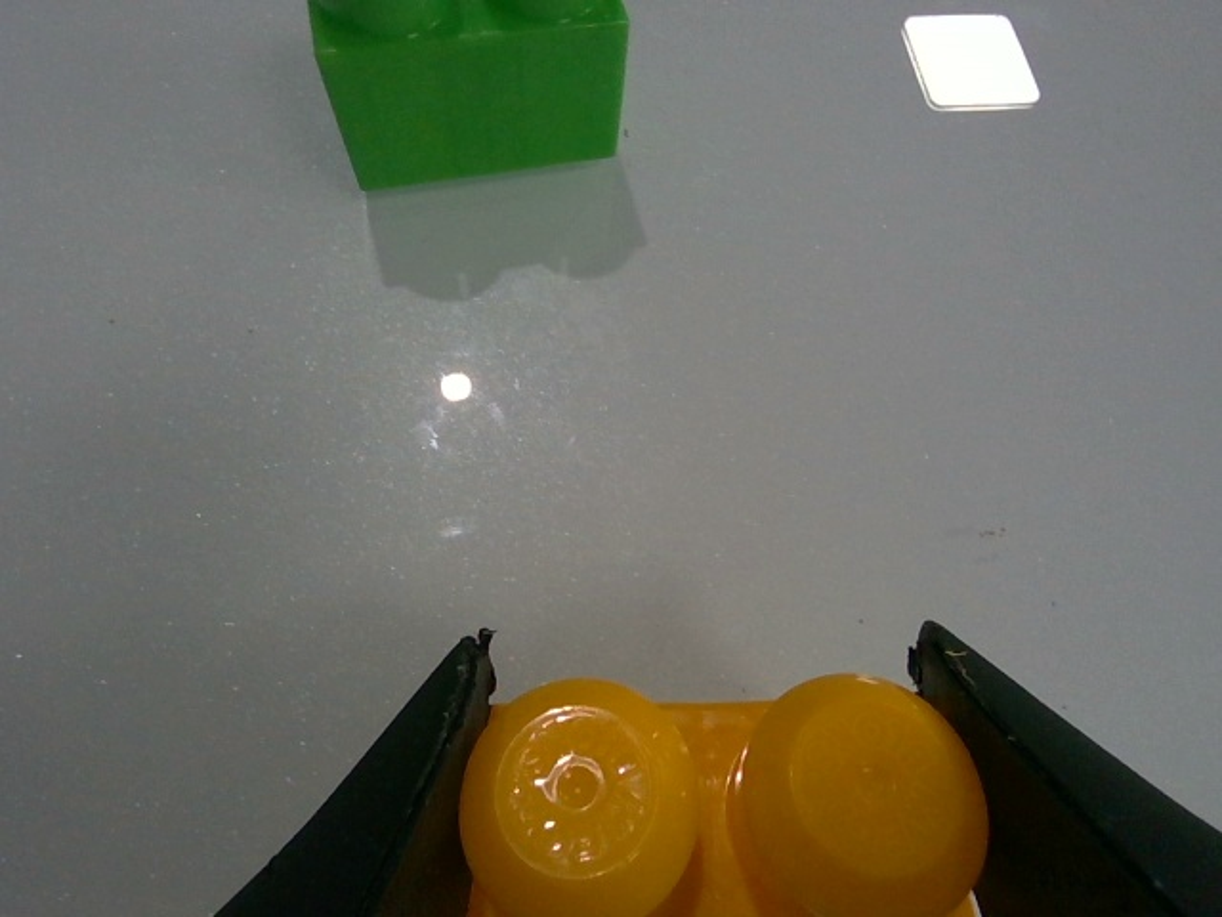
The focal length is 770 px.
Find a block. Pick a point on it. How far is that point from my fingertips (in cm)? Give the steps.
Where the fingertips would meet: pixel (678, 630), depth ≈ 10.2 cm
Block: pixel (443, 86), depth ≈ 15.7 cm
Forward = object depth - fingertip depth = 15.7 - 10.2 = 5.5 cm
Right of the fingertips ≈ -4.4 cm
Down from the fingertips ≈ -10.1 cm
Straight-line distance = sqrt(forward^2 + right^2 + down^2) = sqrt(5.5^2 + (-4.4)^2 + (-10.1)^2) = 12.3 cm
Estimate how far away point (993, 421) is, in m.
0.17
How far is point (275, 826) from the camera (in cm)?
13.1
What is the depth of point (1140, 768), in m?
0.14
